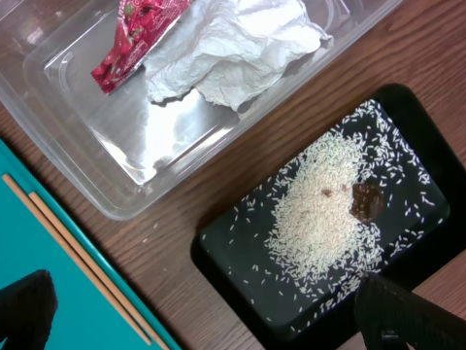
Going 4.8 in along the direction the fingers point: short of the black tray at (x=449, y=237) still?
yes
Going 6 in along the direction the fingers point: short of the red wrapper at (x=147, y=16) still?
yes
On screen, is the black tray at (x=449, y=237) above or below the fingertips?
The black tray at (x=449, y=237) appears above the fingertips in the photo.
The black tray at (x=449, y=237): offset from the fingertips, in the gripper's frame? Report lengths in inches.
The fingertips will meet the black tray at (x=449, y=237) after a gripper-frame move of 10.6 in to the right, 5.4 in down and 8.4 in forward.
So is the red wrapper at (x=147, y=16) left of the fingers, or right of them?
Left, I think.
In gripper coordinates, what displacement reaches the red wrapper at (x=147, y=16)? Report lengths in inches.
It's 2.1 in to the left, 3.3 in up and 9.7 in forward.
